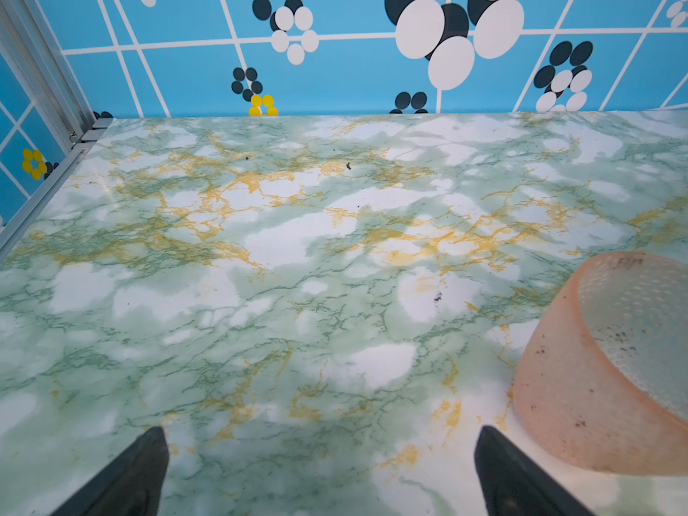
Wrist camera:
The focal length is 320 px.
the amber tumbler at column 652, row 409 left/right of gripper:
right
